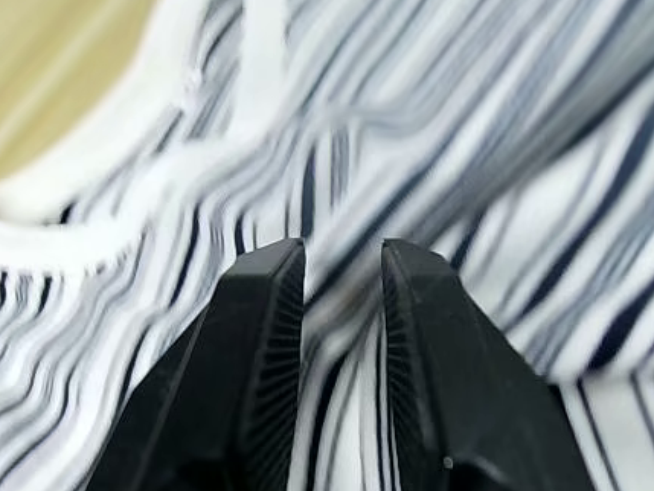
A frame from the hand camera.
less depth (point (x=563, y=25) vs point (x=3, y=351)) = point (x=563, y=25)
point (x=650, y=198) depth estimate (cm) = 9.1
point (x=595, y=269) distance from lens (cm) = 9.0
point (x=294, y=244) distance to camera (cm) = 9.5
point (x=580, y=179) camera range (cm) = 9.8
